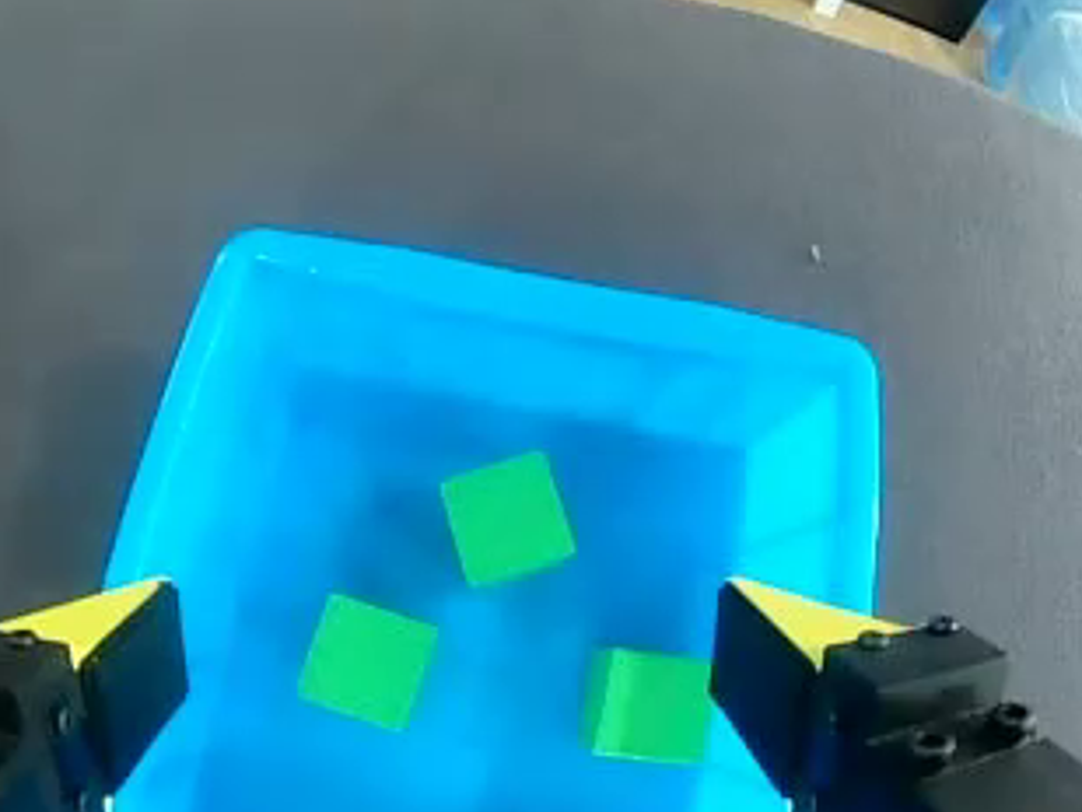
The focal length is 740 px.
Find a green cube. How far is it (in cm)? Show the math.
Location: (509, 523)
Edges: (490, 468), (524, 575)
Apparent size = √((524 − 490)² + (575 − 468)²) = 112 px
Real size ≈ 2.9 cm
Depth = focal length × real size ÷ apparent size = 740 × 2.9 ÷ 112 = 19.2 cm
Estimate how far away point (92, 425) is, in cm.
23.4
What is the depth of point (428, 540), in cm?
21.4
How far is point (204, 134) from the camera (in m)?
0.284
